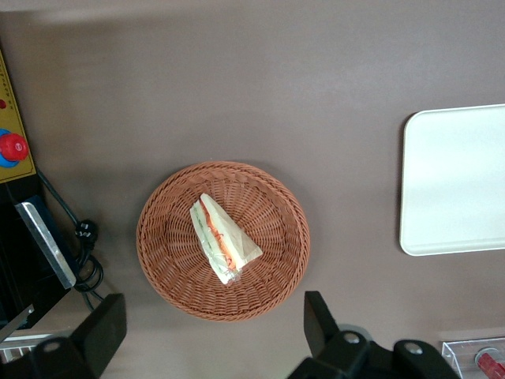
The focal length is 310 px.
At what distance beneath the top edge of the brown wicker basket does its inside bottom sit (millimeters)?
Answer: 45 millimetres
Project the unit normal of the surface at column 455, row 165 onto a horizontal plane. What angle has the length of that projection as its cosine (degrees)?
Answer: 89 degrees
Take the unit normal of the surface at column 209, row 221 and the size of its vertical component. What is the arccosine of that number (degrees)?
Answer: 48 degrees
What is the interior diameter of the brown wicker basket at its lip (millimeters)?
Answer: 275 millimetres
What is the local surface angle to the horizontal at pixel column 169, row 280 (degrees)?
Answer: 55 degrees
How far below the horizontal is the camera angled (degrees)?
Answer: 76 degrees
